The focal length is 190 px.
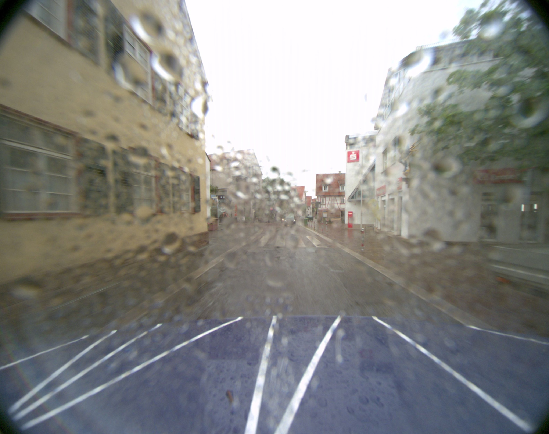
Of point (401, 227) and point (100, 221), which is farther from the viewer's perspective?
point (401, 227)

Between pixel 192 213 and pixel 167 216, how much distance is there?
1749 millimetres

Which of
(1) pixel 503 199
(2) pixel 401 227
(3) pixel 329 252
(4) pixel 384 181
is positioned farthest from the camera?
(4) pixel 384 181

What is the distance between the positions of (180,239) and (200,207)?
2.08m

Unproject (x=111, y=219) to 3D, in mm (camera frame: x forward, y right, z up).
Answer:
(4242, -3612, -15)

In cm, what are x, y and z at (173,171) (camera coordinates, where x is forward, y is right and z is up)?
(656, -347, 162)

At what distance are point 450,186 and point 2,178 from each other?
1387cm

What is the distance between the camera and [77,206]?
3571 millimetres

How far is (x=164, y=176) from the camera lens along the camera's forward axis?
5.99 m

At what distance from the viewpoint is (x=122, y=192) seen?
4.52 meters

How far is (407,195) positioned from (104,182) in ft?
39.7

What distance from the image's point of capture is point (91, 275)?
3785 millimetres

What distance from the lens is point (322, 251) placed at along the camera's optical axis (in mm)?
8053

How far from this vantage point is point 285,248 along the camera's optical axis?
890 centimetres

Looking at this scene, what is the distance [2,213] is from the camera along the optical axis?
2776mm

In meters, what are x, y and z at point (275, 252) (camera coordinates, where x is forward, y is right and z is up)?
(8.00, -0.03, -1.38)

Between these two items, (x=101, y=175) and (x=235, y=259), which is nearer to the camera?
(x=101, y=175)

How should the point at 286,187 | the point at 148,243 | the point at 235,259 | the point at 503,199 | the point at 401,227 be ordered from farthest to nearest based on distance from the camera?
the point at 286,187, the point at 401,227, the point at 503,199, the point at 235,259, the point at 148,243

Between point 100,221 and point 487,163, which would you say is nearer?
point 100,221

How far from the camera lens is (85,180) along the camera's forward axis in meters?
3.70

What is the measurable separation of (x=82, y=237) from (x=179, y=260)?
3150mm

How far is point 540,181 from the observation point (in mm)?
6944

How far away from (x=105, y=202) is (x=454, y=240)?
13370 millimetres
